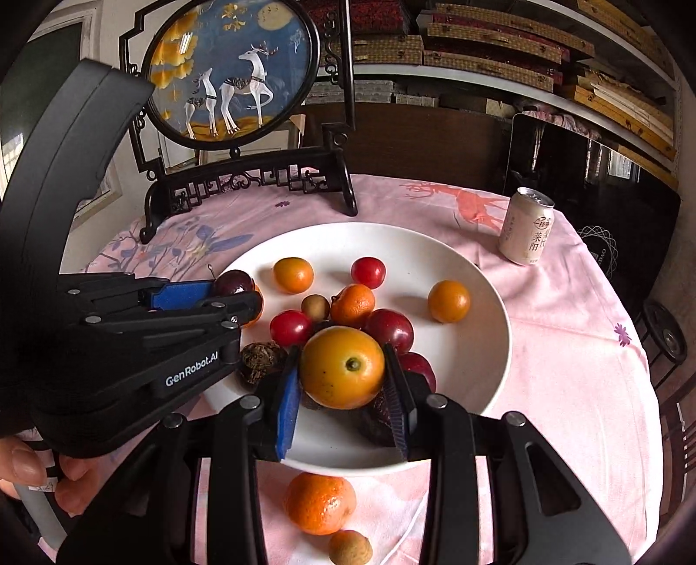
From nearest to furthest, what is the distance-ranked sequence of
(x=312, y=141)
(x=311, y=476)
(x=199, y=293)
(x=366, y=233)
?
(x=311, y=476) < (x=199, y=293) < (x=366, y=233) < (x=312, y=141)

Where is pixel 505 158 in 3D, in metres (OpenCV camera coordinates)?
(0.609, -0.475, 0.799)

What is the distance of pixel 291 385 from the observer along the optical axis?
0.090 m

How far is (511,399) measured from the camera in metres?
0.164

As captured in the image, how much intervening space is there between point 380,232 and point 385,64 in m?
0.943

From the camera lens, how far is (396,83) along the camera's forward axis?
0.889 m

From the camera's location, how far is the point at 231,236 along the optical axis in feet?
1.155

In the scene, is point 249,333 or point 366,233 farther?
point 366,233

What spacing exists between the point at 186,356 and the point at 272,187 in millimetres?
490

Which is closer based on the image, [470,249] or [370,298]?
[370,298]

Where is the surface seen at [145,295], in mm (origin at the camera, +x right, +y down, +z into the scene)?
(-114, 6, 123)

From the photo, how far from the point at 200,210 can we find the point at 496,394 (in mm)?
519

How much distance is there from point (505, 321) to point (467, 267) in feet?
0.241

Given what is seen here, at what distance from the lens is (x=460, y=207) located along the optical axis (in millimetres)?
415

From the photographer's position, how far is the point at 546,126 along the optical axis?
1.997 ft

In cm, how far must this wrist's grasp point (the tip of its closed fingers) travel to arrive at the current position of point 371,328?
5.7

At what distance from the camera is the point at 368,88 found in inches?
35.24

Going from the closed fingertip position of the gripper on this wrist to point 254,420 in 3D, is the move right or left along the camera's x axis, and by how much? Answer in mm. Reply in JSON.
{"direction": "left", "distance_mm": 29}

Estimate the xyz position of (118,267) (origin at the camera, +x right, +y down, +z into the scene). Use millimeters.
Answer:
(-379, -29, 329)

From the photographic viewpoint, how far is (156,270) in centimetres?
31.0

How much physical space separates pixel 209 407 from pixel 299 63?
1.499ft

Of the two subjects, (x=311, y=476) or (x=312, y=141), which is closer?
(x=311, y=476)

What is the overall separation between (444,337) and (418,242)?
0.367ft

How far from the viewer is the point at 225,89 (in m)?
0.310

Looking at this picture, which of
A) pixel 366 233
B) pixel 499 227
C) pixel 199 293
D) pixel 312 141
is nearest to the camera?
pixel 199 293

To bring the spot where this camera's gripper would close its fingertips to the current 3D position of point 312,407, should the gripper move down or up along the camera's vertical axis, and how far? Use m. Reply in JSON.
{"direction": "down", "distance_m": 0.047}

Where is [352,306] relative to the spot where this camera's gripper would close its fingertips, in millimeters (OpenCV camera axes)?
(5, -20, 71)
